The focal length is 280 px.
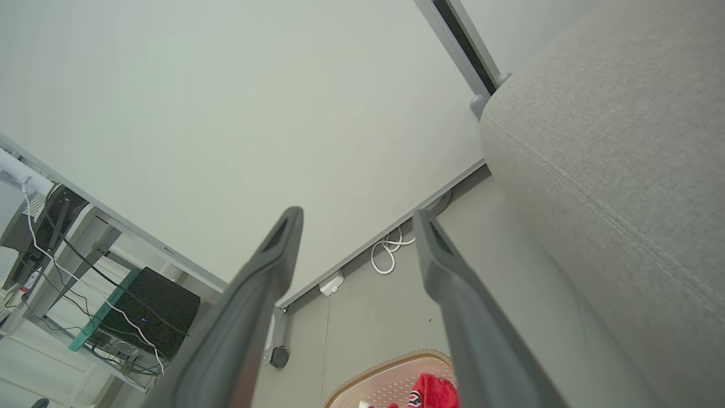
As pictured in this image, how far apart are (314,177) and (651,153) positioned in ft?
2.178

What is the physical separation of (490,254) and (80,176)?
107.7 centimetres

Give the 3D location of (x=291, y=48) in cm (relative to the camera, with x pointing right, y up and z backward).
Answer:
(-14.7, 33.5, -59.5)

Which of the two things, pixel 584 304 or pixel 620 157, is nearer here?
pixel 620 157

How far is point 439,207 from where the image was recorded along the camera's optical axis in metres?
0.862

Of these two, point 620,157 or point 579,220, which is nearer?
point 620,157

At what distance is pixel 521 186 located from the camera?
330 millimetres

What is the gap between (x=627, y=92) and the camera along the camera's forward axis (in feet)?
0.735

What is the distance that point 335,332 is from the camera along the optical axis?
83.0 centimetres

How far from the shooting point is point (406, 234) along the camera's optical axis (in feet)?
2.966

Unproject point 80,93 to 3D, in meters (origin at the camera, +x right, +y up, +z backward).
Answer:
(-0.649, 0.253, -0.608)

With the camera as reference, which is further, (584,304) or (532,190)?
(584,304)

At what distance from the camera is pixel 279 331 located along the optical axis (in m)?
1.051

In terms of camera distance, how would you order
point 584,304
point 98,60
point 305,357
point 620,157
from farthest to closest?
point 305,357
point 98,60
point 584,304
point 620,157

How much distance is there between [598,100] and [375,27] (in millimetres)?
480

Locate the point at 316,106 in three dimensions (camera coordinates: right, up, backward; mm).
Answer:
(-102, 231, -663)

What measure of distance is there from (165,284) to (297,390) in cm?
154.8

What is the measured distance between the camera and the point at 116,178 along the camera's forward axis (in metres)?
0.720

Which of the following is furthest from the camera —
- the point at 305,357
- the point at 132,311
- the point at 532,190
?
the point at 132,311

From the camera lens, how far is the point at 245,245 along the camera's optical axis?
33.98 inches

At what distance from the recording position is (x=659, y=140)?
185 mm

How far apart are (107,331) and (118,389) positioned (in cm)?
116.4

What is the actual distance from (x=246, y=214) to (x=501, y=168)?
683mm
